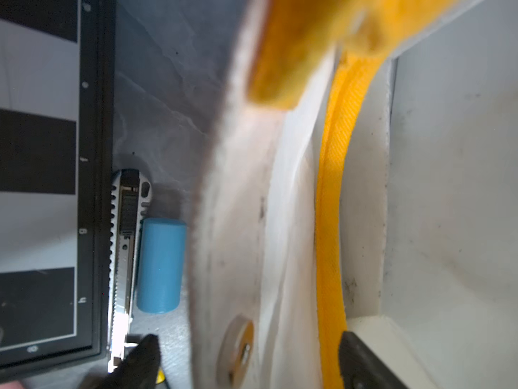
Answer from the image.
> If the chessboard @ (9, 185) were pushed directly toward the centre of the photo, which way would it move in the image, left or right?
right
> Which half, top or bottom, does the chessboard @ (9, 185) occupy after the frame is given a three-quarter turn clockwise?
bottom
